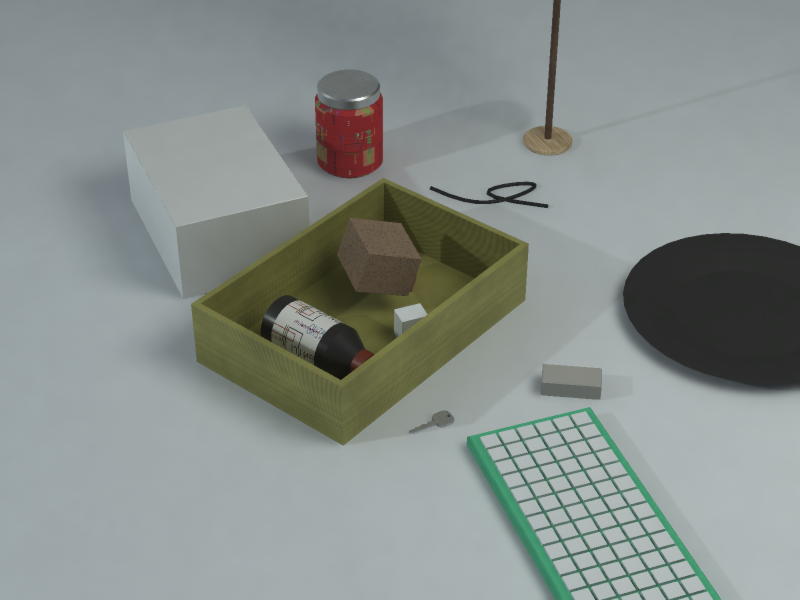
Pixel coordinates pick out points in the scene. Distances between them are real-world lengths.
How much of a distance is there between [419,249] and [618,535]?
484 millimetres

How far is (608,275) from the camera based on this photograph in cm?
174.1

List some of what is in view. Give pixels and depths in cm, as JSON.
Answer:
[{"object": "block", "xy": [571, 381], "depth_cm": 156.9}, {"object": "key", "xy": [437, 420], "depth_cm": 154.6}]

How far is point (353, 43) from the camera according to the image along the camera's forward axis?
2167 millimetres

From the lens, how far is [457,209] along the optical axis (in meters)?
1.844

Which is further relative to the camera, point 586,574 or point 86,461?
point 86,461

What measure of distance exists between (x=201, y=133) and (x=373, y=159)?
8.52 inches

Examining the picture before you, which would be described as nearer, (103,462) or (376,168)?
(103,462)

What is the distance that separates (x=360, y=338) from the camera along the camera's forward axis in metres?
1.588

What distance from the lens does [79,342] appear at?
164.7 cm

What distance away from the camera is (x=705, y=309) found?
1686mm

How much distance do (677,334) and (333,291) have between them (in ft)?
1.218

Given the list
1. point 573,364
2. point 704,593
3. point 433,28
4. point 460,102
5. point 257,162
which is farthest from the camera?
point 433,28

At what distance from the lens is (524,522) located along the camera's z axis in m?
1.420

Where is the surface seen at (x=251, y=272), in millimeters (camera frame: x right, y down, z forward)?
(-153, -28, 1624)

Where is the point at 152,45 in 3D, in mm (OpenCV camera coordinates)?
(-340, -349, 2162)

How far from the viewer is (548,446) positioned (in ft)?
4.913

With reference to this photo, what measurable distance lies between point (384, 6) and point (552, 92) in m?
0.434
